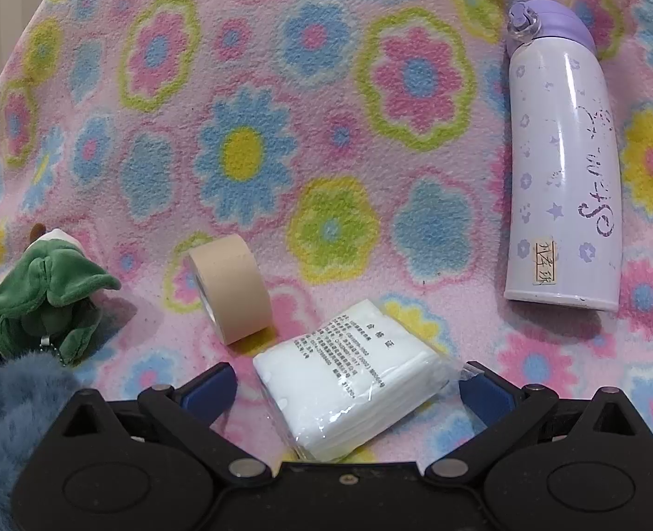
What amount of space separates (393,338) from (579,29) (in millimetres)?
211

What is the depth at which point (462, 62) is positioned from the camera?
6.36 inches

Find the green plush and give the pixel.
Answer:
[47, 299]

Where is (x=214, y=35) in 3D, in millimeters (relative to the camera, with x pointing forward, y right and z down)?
(168, -69, -139)

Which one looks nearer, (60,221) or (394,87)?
(394,87)

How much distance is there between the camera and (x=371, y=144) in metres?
0.175

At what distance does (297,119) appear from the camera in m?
0.176

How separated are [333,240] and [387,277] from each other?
1.39 inches

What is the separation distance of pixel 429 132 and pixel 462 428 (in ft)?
0.475

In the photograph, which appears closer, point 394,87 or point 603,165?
point 603,165

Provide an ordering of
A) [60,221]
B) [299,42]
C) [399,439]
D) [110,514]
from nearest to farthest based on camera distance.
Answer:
1. [110,514]
2. [399,439]
3. [299,42]
4. [60,221]

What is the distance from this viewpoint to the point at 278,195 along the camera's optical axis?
18.8cm

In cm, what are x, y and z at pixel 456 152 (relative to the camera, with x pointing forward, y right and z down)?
(17.1, 6.9, -6.2)

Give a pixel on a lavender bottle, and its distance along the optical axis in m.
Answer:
[561, 164], 0.130 m

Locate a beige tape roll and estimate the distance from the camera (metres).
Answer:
(233, 287), 0.138 metres

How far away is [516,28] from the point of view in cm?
14.9

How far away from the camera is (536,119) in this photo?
0.143 metres

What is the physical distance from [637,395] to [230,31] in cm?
28.8

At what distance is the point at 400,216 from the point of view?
0.181 m

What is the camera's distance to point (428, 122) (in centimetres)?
16.9
